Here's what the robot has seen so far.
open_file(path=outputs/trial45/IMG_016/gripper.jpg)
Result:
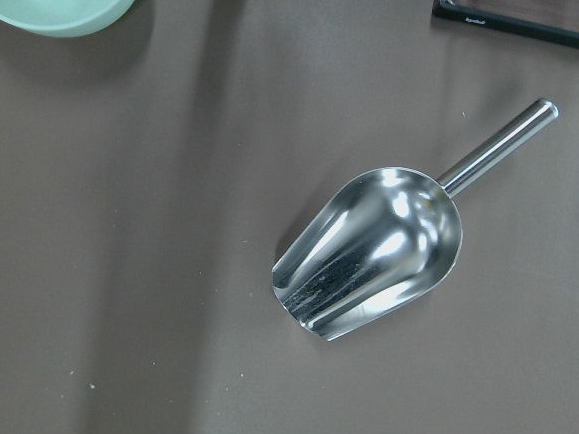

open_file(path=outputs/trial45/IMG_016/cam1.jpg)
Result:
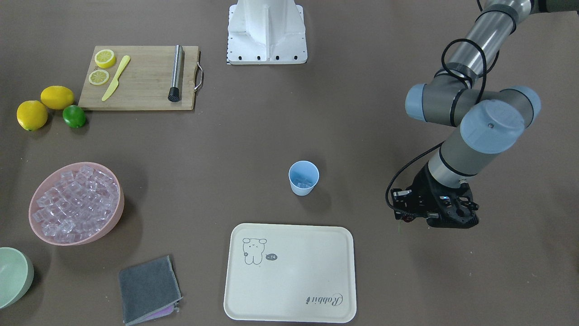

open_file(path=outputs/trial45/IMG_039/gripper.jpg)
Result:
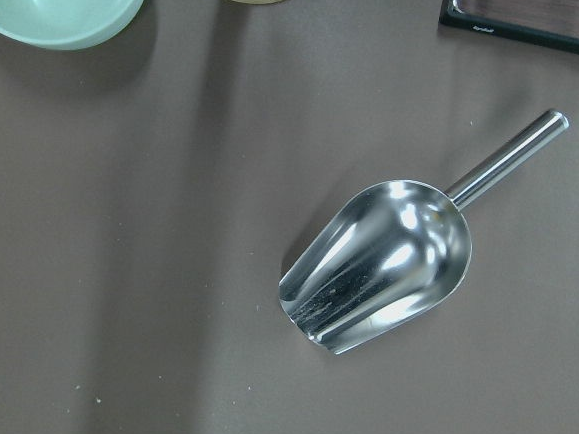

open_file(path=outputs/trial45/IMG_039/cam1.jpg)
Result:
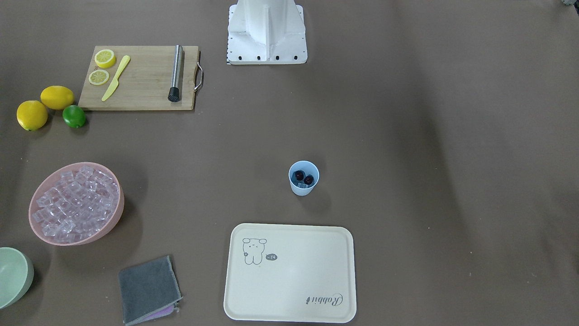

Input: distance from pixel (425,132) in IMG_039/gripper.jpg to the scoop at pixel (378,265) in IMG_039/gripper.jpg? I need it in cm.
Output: 11.4 centimetres
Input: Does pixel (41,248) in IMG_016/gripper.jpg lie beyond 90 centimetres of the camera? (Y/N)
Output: N
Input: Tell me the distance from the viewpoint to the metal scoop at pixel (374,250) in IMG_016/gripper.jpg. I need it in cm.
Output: 34.5 centimetres
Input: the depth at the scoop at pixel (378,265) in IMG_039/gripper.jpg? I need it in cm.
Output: 34.2 centimetres
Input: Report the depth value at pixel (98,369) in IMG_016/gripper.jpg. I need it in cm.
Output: 36.0 centimetres
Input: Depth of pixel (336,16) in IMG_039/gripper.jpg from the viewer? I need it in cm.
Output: 36.7 centimetres
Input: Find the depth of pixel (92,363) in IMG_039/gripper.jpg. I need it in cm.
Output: 35.8 centimetres
